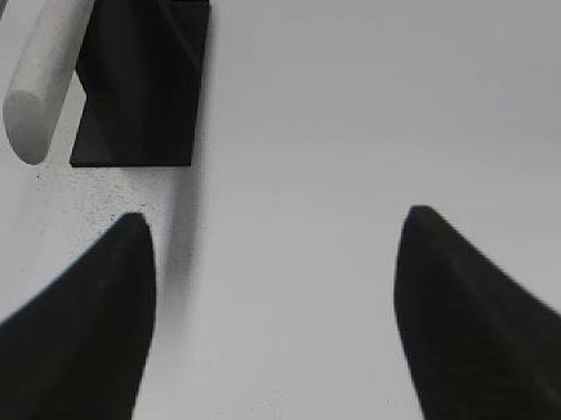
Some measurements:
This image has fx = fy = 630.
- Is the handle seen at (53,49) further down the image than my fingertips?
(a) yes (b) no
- (b) no
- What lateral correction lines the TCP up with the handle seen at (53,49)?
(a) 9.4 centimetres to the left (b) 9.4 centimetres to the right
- (a) 9.4 centimetres to the left
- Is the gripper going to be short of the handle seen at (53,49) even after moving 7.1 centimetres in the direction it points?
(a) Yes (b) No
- (a) Yes
